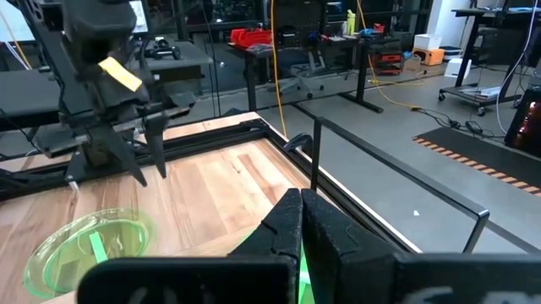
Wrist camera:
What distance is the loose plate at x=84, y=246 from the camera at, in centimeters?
Approximately 40.2 cm.
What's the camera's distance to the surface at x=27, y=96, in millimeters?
Approximately 825 mm.
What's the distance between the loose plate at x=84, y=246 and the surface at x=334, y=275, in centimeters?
Approximately 46.2 cm.
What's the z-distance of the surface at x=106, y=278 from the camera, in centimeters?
Approximately 3.6 cm.
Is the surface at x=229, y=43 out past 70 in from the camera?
Yes.
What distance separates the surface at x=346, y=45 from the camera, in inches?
Approximately 98.5 in.
